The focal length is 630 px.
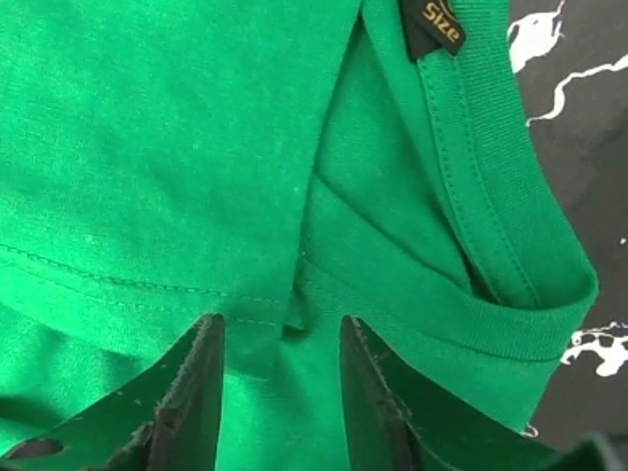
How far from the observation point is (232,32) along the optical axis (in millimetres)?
141

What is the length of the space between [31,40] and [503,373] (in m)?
0.142

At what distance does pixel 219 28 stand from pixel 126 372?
3.66 inches

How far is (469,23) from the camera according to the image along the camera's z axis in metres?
0.149

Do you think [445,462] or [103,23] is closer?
[445,462]

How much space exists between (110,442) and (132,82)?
0.290ft

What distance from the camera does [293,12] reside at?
0.141 meters

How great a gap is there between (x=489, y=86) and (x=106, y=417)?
11.5cm

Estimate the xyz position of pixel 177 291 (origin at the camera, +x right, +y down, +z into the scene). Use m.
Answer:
(-0.033, 0.013, 0.149)

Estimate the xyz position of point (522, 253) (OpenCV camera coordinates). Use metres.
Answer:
(0.054, 0.005, 0.164)

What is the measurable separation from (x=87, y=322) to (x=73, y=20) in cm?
6.9

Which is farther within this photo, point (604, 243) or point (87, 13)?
point (604, 243)

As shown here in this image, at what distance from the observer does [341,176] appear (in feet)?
0.520

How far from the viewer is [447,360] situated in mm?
168

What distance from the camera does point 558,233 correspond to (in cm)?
16.5

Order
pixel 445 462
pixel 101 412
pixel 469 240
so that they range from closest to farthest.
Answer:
pixel 445 462 → pixel 101 412 → pixel 469 240

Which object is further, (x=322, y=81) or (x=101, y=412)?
(x=322, y=81)

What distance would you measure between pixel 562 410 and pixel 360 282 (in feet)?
0.279

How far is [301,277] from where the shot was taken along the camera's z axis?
6.26 inches

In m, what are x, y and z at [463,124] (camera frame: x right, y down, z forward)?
(0.035, -0.026, 0.152)

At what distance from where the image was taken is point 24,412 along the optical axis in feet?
0.550

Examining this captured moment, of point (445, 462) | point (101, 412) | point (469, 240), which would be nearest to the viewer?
point (445, 462)

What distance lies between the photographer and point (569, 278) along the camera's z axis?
0.550 ft
